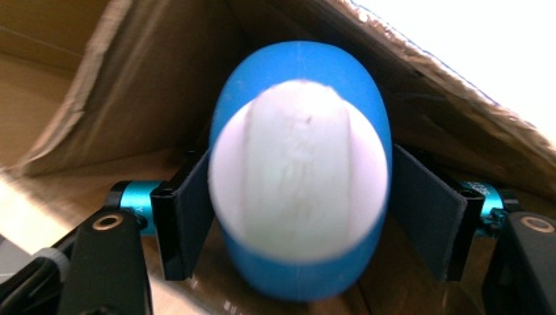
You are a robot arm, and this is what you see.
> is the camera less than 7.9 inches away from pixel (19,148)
Yes.
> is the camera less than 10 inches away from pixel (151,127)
Yes.
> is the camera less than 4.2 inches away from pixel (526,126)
Yes.
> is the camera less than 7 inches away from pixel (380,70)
Yes.
